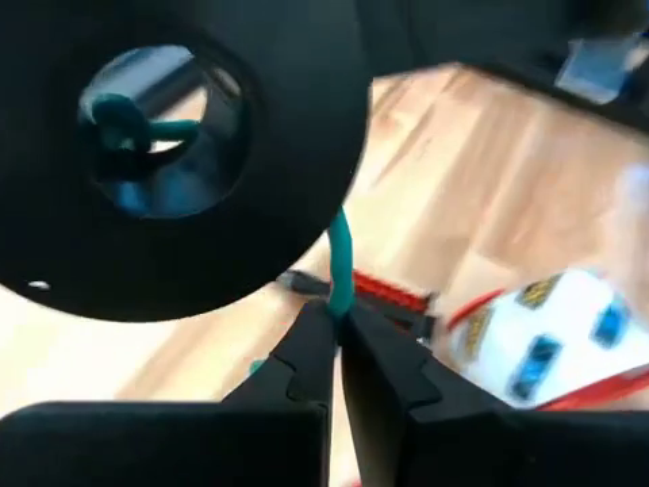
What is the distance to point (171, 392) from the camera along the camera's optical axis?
237 millimetres

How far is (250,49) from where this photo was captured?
0.193 feet

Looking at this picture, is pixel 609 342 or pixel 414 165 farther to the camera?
pixel 414 165

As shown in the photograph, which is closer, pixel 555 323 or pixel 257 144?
pixel 257 144

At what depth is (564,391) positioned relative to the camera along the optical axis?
188 mm

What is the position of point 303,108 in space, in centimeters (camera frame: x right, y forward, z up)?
(-0.3, 6.5, 2.0)

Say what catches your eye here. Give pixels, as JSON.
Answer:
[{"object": "green strand", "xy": [337, 257]}, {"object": "black spool disc", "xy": [118, 149]}]

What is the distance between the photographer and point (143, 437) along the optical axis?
0.03m

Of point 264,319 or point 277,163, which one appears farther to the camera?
point 264,319

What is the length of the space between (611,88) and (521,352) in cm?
34.5

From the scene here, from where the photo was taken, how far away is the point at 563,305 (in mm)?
196

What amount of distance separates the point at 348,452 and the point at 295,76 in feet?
0.71

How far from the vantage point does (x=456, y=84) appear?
438mm

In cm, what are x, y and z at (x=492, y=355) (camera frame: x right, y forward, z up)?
(7.8, 20.9, -5.2)

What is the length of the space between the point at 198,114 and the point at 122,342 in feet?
0.68

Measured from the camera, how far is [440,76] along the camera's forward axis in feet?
1.45

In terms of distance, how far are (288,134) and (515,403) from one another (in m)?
0.18

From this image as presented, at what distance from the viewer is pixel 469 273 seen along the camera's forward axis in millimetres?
310
